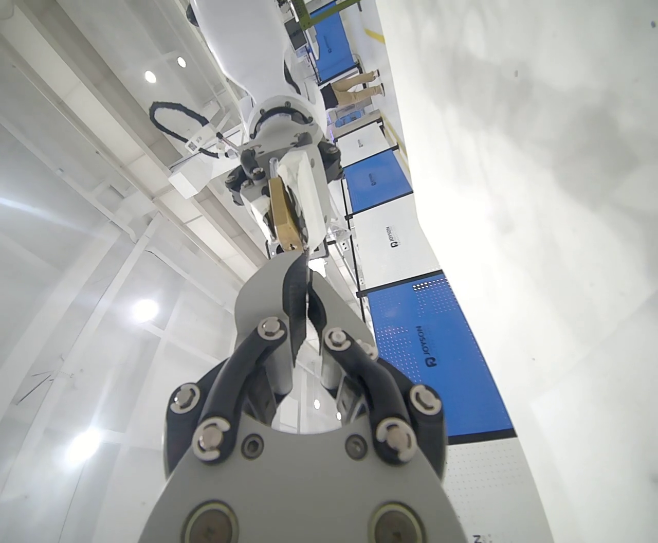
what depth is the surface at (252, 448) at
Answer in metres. I'd estimate 0.061 m.
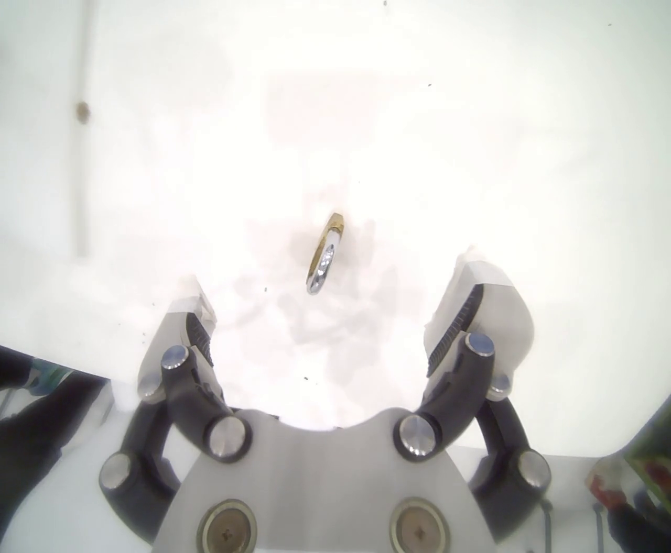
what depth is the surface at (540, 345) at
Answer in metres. I'd estimate 0.212 m.
